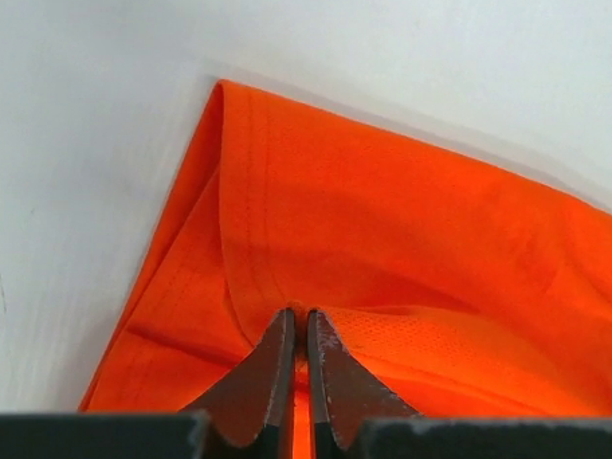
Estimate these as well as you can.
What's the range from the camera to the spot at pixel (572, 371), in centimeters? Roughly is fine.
26 cm or so.
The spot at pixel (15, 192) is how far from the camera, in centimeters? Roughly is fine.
The camera is 21 cm from the spot at pixel (15, 192).
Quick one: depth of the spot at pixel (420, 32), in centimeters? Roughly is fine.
23 cm.
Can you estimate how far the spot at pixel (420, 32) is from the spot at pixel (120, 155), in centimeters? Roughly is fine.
Roughly 14 cm.
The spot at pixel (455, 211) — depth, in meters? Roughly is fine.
About 0.24 m.
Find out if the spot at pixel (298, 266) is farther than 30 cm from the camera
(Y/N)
N
